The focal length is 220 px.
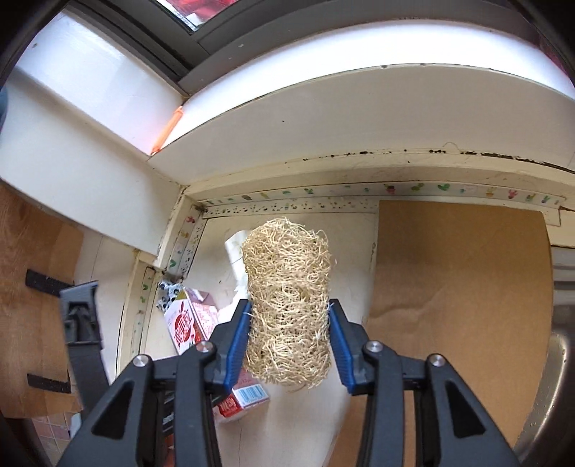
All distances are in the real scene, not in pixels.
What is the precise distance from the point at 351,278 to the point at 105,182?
26.7 centimetres

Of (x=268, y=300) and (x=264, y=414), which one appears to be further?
(x=264, y=414)

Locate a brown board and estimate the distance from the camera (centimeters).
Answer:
(460,305), 10.7 centimeters

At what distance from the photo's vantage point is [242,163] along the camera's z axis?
19.4cm

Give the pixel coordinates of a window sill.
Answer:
(335, 59)

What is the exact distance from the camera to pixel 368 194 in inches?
6.83

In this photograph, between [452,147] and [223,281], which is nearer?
[452,147]

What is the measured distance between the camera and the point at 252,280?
0.387 feet

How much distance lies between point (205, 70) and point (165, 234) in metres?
0.21

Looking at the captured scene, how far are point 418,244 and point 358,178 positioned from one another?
67 mm

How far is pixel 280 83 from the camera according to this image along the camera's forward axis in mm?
114

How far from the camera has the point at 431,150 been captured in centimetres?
11.9

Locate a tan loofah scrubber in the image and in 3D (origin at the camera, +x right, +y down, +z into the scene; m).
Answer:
(288, 305), at (0.000, 0.029, 0.107)

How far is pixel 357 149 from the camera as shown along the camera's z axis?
0.14m

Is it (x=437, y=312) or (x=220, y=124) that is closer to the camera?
(x=437, y=312)

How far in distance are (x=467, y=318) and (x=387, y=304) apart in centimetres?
5.9

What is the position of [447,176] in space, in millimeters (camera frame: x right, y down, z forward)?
(114, -50, 121)

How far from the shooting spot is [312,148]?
0.16 meters

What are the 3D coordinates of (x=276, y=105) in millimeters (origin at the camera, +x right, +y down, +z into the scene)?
(-8, -91, 122)

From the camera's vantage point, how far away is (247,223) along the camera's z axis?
235 mm
